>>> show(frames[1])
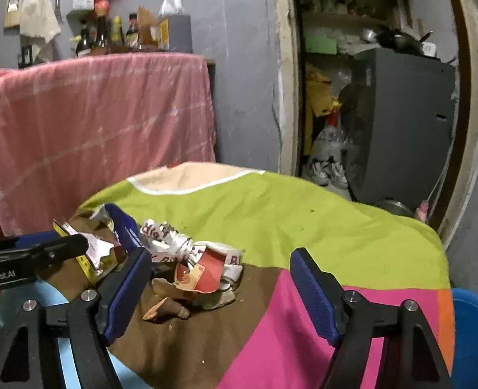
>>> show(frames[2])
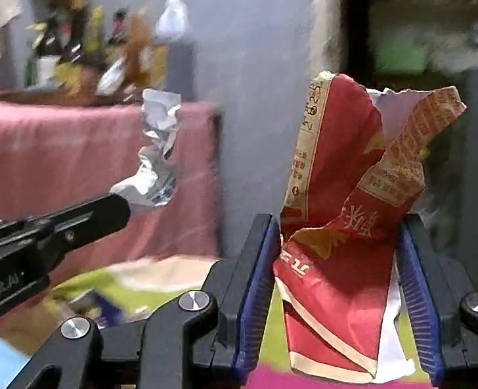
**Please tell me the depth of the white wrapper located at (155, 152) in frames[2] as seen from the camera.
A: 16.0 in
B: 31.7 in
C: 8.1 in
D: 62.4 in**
C

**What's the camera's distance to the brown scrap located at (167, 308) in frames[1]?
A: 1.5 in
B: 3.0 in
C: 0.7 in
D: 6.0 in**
D

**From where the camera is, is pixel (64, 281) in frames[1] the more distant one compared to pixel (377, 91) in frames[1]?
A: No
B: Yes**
A

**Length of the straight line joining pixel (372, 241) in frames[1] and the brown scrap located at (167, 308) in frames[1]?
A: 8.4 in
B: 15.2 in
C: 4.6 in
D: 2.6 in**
A

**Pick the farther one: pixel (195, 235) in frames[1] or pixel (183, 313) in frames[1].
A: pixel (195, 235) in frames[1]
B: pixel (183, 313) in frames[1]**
A

